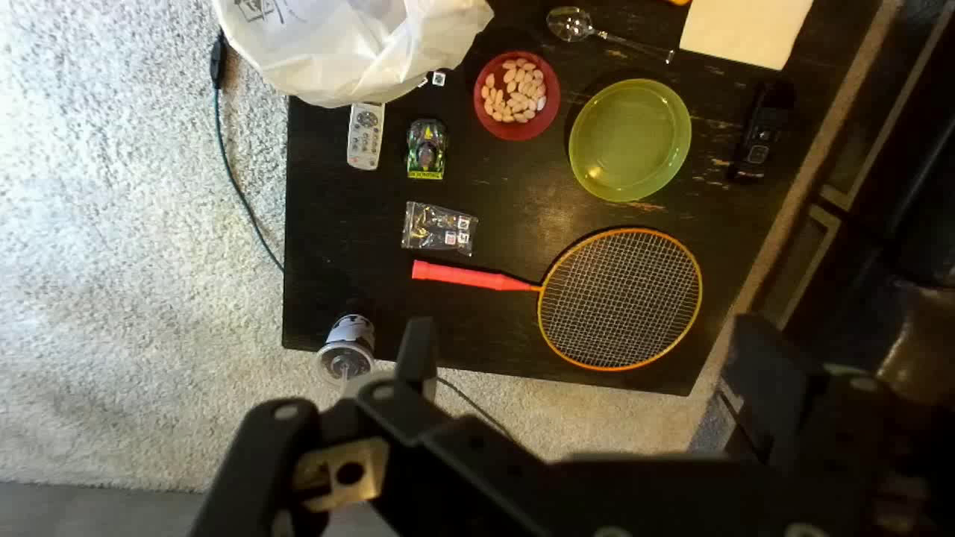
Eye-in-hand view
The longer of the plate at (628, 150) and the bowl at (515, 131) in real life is the plate.
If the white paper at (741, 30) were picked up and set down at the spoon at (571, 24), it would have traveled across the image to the left.
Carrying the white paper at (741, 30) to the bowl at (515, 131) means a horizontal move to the left in the frame.
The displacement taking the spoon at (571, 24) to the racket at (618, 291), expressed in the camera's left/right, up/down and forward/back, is 11.9 centimeters right, 37.5 centimeters down and 22.0 centimeters forward.
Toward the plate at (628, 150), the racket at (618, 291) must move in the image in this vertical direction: up.
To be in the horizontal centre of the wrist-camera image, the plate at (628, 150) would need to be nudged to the left.
